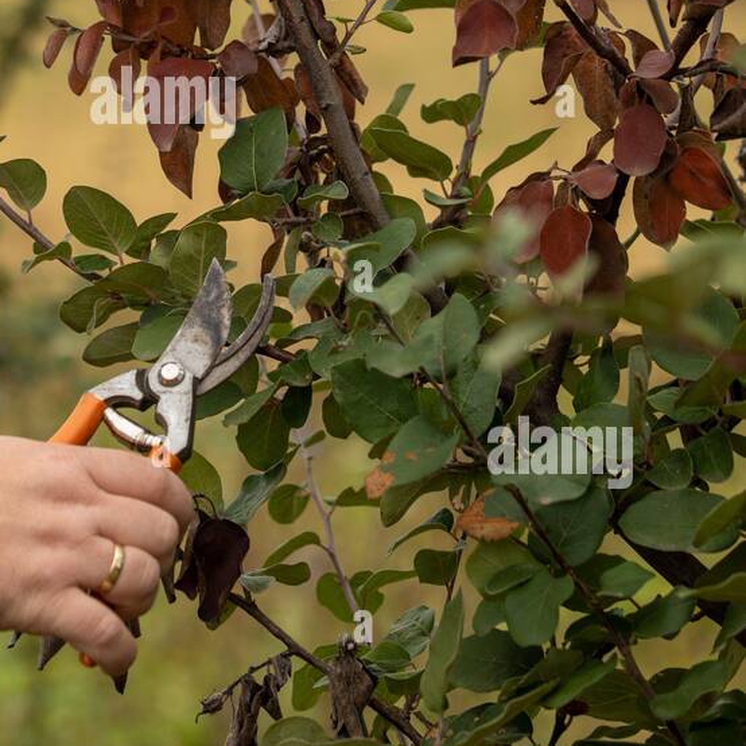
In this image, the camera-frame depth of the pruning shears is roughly 1086 mm.
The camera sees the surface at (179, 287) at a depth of 1110 mm.
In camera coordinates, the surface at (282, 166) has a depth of 1104 mm.
